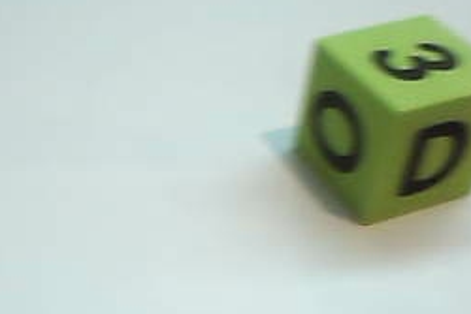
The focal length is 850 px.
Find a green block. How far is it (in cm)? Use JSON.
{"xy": [404, 100], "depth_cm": 27.4}
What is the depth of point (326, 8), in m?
0.426
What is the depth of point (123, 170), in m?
0.316
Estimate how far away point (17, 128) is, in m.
0.332
